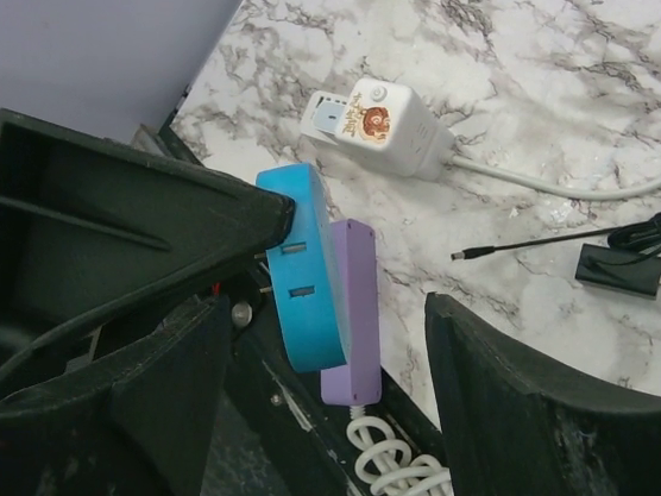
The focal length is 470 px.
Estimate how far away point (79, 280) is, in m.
0.134
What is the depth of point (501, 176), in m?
0.384
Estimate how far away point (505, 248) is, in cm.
36.7
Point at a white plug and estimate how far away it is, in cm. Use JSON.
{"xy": [383, 126], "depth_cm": 35.3}
